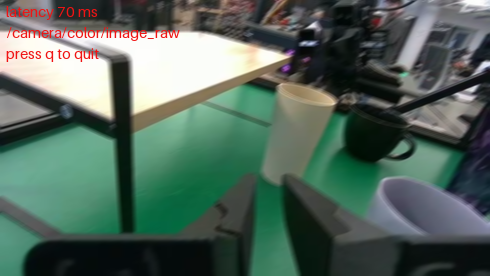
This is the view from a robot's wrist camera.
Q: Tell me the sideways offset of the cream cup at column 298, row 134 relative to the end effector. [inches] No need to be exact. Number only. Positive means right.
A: 2
